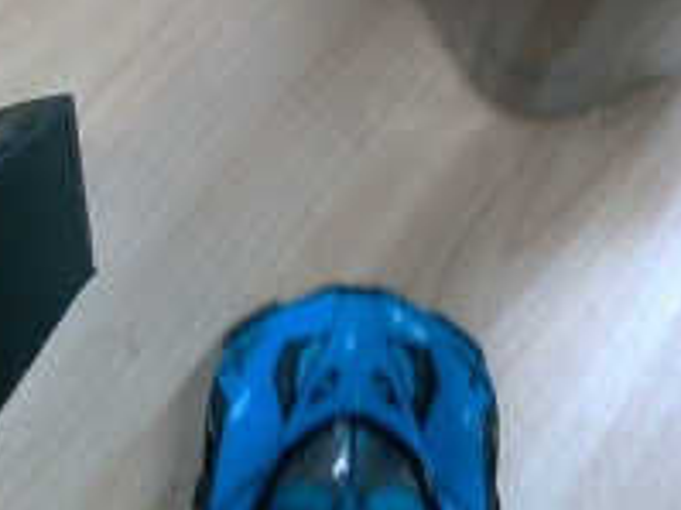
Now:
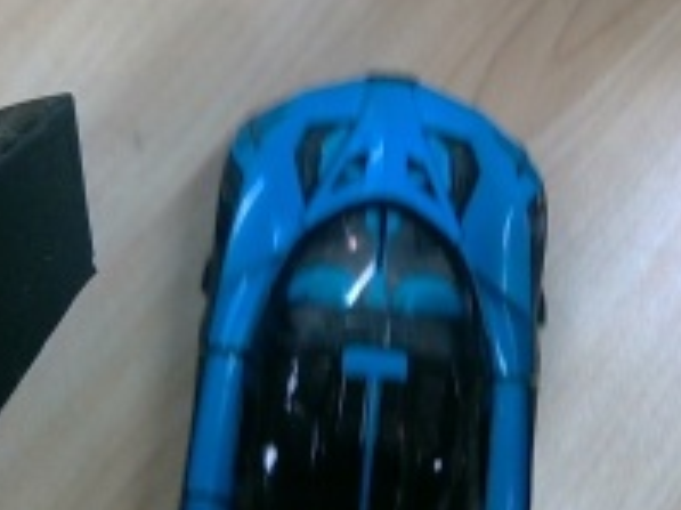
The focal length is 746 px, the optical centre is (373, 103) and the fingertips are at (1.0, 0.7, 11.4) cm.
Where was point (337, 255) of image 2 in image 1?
[313, 471]
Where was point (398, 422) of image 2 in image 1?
out of view
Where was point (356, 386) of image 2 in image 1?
out of view
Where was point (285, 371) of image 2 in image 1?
out of view
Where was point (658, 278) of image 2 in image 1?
[608, 459]
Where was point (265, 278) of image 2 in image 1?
[250, 496]
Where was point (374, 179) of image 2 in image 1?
[344, 394]
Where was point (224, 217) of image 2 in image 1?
[213, 435]
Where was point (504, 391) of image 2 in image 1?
out of view
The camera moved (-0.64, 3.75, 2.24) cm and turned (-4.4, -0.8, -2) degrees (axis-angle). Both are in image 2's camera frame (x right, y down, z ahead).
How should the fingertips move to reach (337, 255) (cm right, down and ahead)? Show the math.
Same point in image 1: (313, 471)
Lens distortion: small
Without the rotation = (313, 471) rotated by (4.4, 0.8, 2) degrees = (314, 400)
Disparity in y = 400 - 255 = 145 px
Pixels from centre = 400 - 103 = 297 px
Depth = (focal length * move down - pixels from centre * move ahead) / disparity = (746 * 3.75 - 297 * 2.24) / 145 = (2797.5 - 665.28) / 145 = 2132.22 / 145 = 14.7 cm
Right of the camera = (x - centre x) * depth / focal length = (337 - 373) * 14.7 / 746 = -0.7 cm
Down from the camera = (y - centre y) * depth / focal length = (255 - 103) * 14.7 / 746 = 3.0 cm
Offset = (right, down, depth) - fingertips = (-0.7, 3.0, 14.7) - (1.0, 0.7, 11.4) = (-1.7, 2.3, 3.3) cm
Between the fingers? no
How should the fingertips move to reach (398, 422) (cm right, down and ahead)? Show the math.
Same point in image 1: out of view, so can't triangulate
Estimated depth ≈ 12.8 cm
Right of the camera = (x - centre x) * depth / focal length = (398 - 373) * 12.8 / 746 = 0.4 cm
Down from the camera = (y - centre y) * depth / focal length = (422 - 103) * 12.8 / 746 = 5.5 cm
Offset = (right, down, depth) - fingertips = (0.4, 5.5, 12.8) - (1.0, 0.7, 11.4) = (-0.6, 4.8, 1.4) cm
Between the fingers? no
